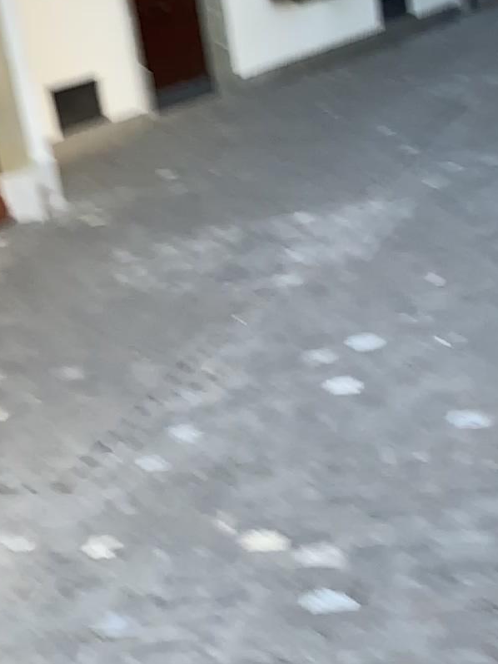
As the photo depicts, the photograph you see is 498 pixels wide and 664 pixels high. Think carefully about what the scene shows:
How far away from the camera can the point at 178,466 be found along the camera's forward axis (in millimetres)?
3918

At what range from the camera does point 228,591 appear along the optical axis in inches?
119

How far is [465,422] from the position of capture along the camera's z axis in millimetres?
3774

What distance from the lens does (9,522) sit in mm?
3731

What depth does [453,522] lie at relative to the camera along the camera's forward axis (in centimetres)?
313
